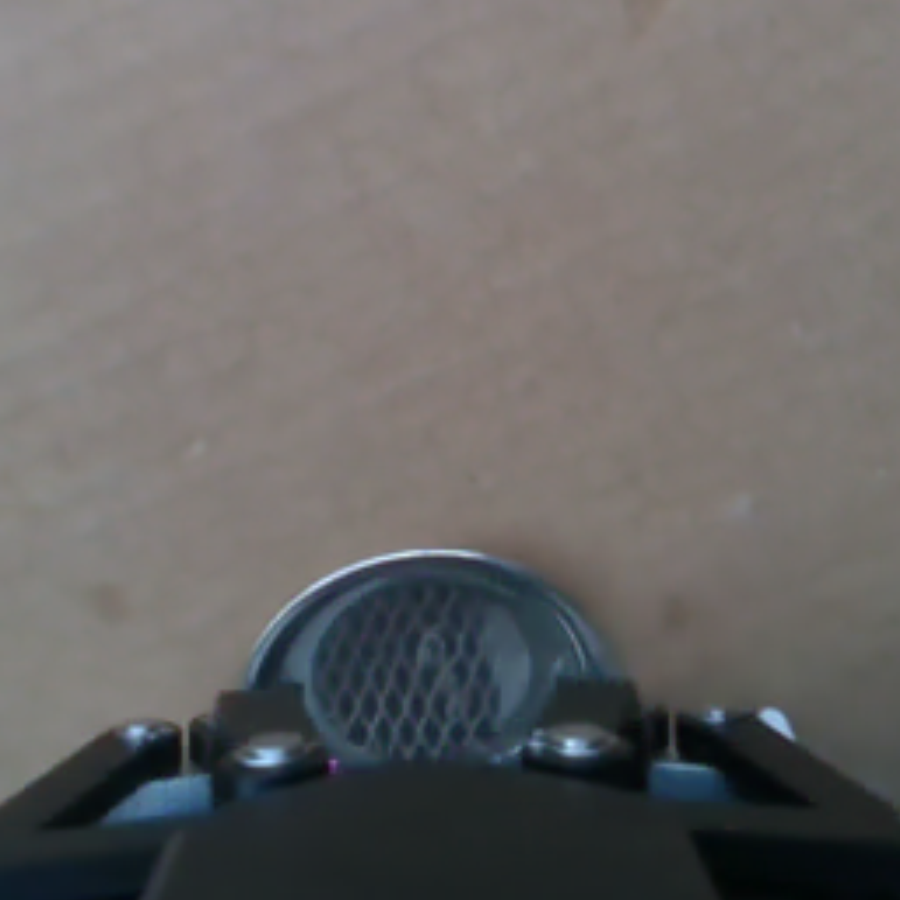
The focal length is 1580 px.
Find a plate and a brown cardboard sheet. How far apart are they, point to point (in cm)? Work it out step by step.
Plate: at (418, 653), depth ≈ 24.1 cm
Brown cardboard sheet: at (372, 145), depth ≈ 22.8 cm
Offset in the image plane ≈ 7.7 cm
Depth offset = 24.1 - 22.8 = 1.3 cm
Distance = √(offset in the image plane² + depth offset²) = √(7.7² + 1.3²) = 7.8 cm
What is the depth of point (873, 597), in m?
0.268
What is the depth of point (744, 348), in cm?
24.6
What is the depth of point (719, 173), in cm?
23.4
